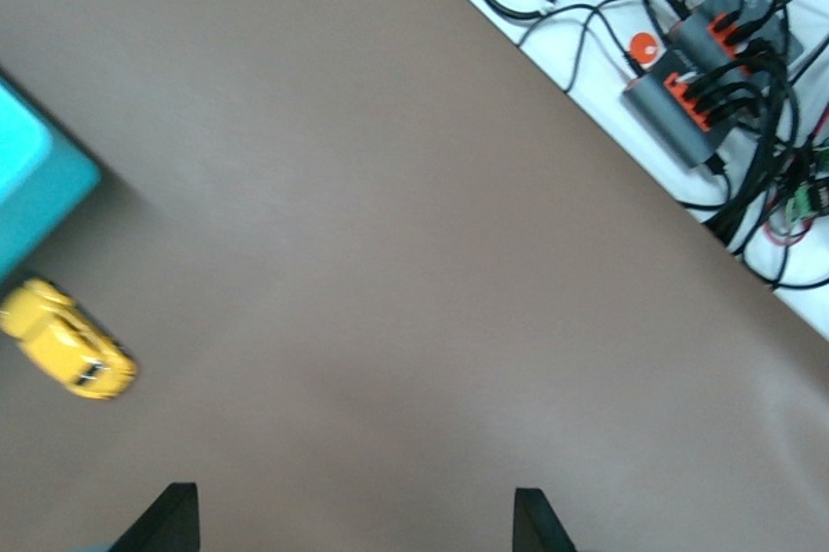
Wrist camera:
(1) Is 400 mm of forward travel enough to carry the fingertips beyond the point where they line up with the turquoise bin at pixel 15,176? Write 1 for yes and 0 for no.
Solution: 1
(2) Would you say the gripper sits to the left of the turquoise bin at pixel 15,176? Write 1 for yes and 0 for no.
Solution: 0
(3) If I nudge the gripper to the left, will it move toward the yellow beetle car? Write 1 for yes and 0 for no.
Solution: 1
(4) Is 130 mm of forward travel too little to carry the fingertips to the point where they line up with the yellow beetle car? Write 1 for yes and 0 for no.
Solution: 1
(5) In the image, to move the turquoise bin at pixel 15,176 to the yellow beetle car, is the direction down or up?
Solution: Down
